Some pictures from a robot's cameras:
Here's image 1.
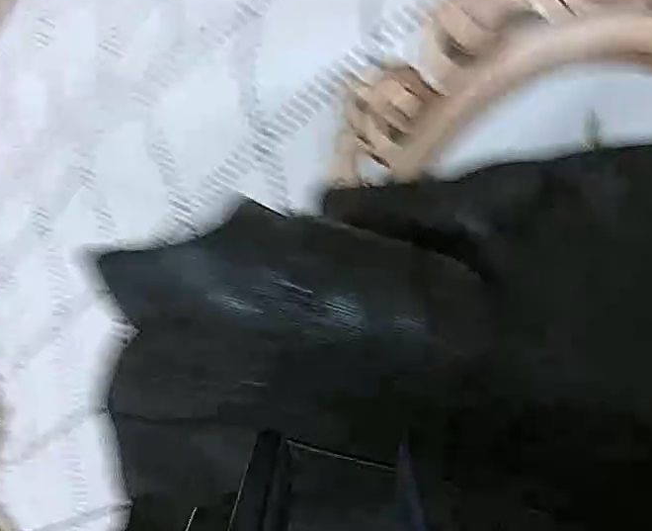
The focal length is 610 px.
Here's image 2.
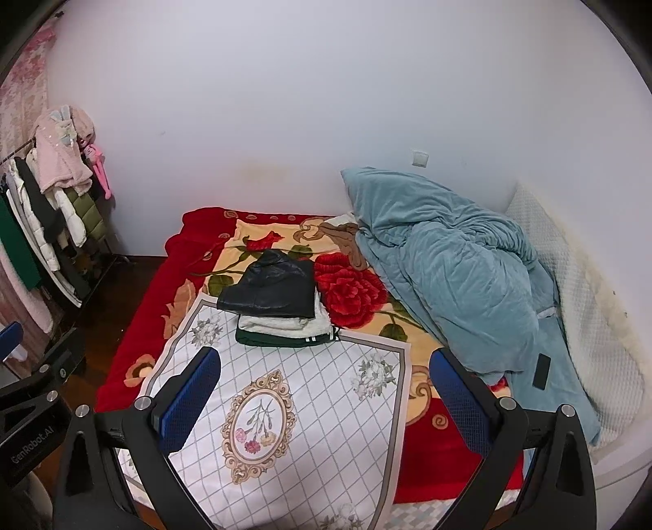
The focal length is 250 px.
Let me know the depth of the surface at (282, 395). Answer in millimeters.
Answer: 726 millimeters.
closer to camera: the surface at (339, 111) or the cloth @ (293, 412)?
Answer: The cloth @ (293, 412).
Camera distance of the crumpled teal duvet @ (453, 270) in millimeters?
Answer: 834 millimeters.
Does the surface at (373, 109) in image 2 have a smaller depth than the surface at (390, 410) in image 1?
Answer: No.
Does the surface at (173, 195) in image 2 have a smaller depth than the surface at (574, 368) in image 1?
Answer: No.
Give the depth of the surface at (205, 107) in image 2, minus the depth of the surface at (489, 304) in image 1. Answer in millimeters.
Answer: 861 millimeters.
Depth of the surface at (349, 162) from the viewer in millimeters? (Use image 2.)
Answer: 1267 millimeters.
